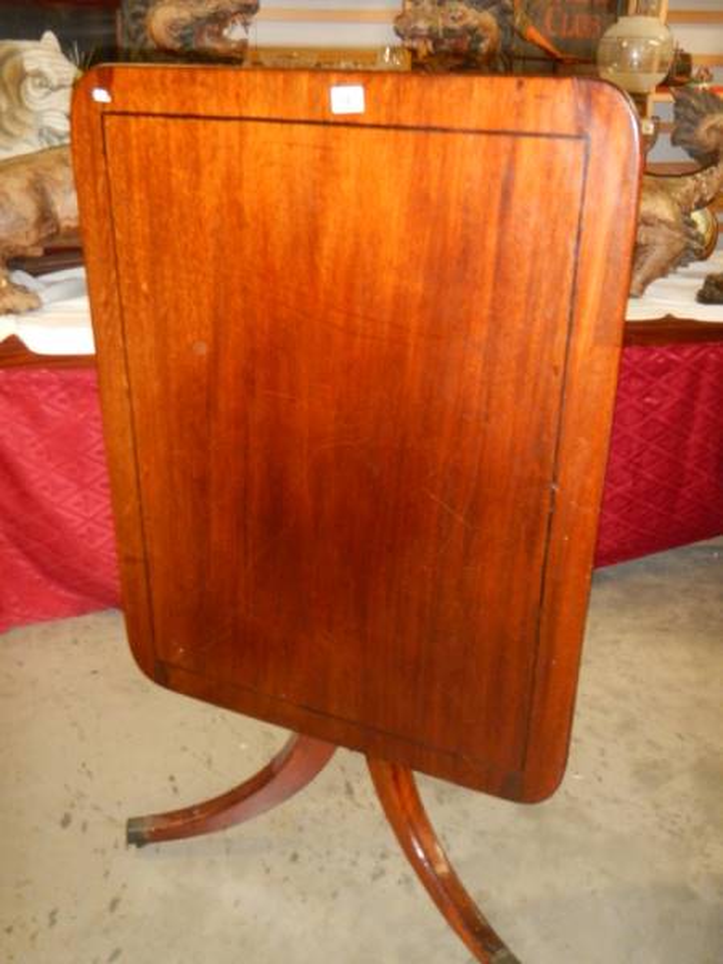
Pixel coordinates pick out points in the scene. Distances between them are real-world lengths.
dist point column 418, row 10 to point column 450, row 135? Answer: 6 feet
What is the true 3D distance from point column 588, row 698 to point column 622, row 47? Answer: 5 feet
Estimate how far from the lens point column 450, row 135 is. Answer: 5 feet
Let me know the depth of the glass lamp globe at column 635, row 53. Answer: 10 feet
